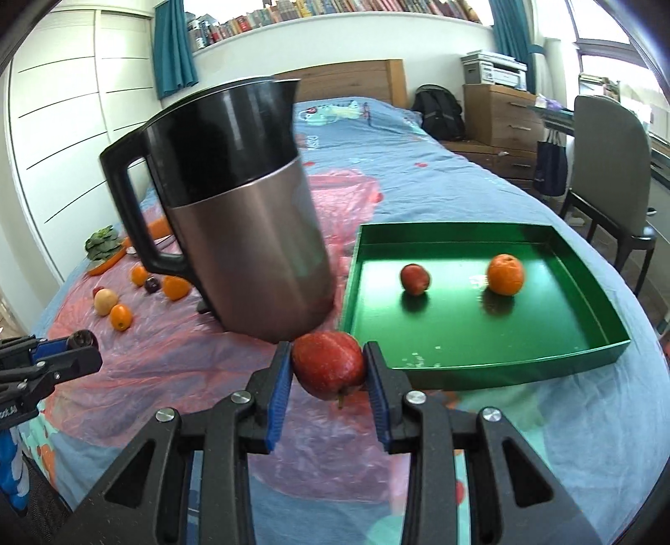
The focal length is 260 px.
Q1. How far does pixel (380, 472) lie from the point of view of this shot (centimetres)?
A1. That's 12.9 centimetres.

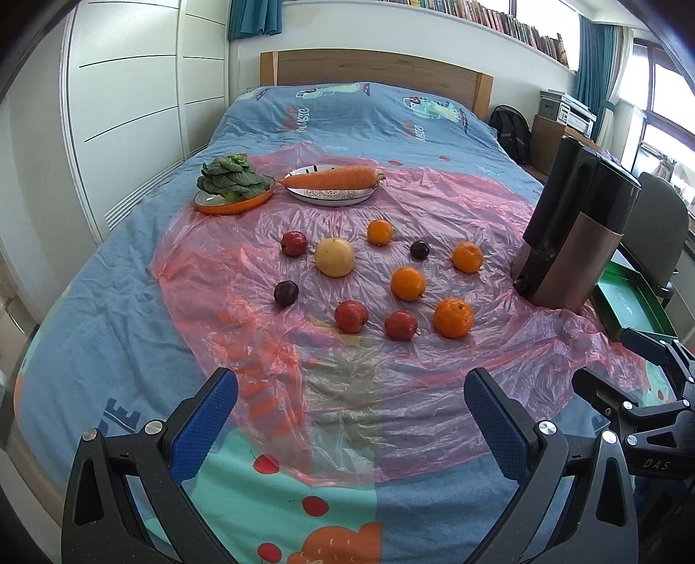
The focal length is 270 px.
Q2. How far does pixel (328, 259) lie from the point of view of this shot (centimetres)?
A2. That's 31.6 centimetres.

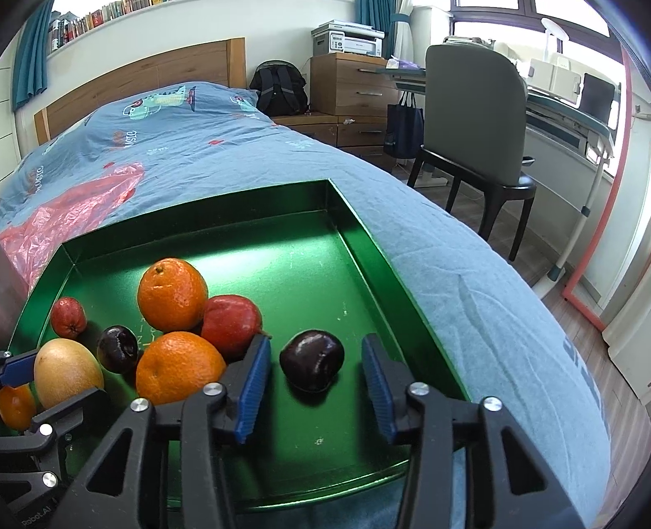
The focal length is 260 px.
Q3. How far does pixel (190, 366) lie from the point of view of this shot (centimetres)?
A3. That's 8.3 centimetres.

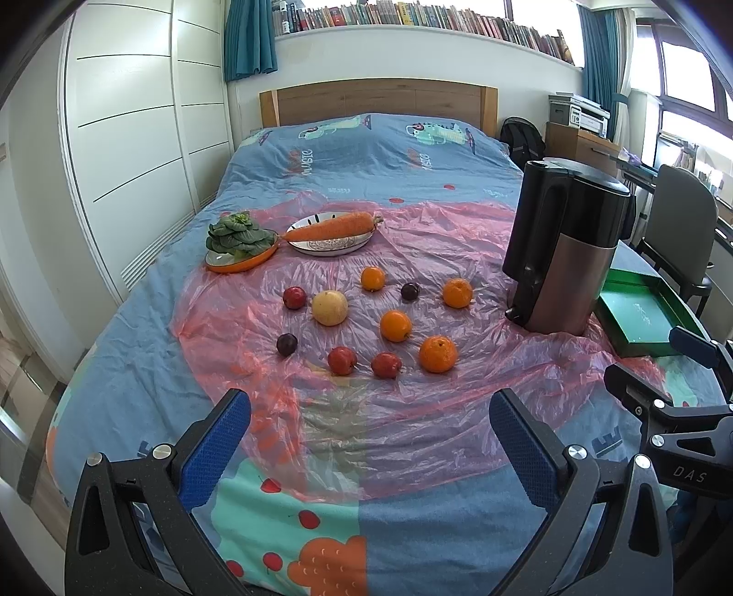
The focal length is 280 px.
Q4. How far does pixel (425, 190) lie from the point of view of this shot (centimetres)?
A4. That's 82.9 centimetres.

